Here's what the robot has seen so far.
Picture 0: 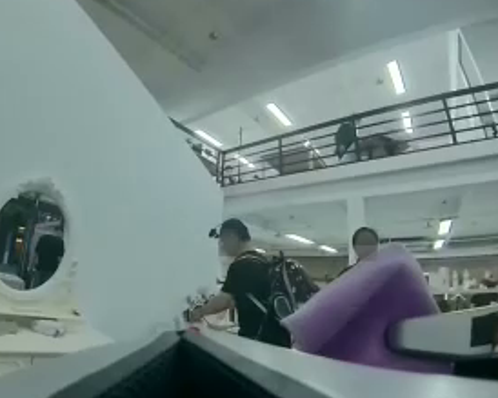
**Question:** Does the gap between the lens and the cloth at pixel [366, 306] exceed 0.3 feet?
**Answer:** yes

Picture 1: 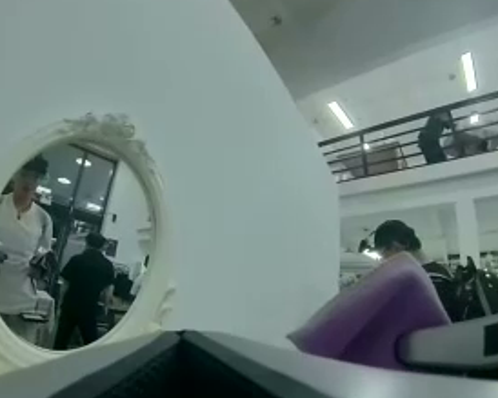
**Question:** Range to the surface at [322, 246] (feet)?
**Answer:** Close to 5.7 feet.

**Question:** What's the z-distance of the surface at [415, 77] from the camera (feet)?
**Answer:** About 15.1 feet.

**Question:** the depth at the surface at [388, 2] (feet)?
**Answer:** Close to 12.4 feet.

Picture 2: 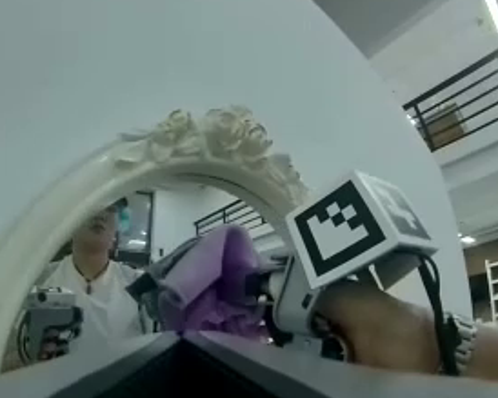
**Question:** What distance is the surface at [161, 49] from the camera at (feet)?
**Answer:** Maybe 1.1 feet.

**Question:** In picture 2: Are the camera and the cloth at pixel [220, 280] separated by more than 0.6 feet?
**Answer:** yes

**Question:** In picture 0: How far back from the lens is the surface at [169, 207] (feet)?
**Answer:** It's 7.0 feet away.

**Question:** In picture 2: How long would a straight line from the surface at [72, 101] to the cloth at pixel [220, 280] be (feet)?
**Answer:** Roughly 0.8 feet.

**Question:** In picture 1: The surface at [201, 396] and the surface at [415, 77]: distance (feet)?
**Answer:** It comes to 19.3 feet.

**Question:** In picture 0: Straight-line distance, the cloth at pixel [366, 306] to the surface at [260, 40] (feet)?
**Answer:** roughly 18.0 feet

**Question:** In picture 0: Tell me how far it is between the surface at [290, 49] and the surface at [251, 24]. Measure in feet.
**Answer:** About 2.7 feet, straight-line.

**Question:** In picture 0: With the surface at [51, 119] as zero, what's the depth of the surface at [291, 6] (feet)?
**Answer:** Around 9.4 feet, I think.

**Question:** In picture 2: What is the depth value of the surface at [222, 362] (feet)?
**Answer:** Depth: 0.3 feet.

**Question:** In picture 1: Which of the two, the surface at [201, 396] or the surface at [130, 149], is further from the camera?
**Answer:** The surface at [130, 149], by depth.

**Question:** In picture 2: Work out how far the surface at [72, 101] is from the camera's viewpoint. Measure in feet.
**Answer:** Estimated at 0.8 feet.

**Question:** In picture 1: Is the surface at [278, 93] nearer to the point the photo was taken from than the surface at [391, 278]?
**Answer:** no

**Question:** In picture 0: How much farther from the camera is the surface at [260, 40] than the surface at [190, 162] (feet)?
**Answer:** Close to 7.8 feet.

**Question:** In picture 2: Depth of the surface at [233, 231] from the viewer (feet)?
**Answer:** 1.0 feet, roughly.

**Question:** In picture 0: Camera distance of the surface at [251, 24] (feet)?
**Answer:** Maybe 14.9 feet.

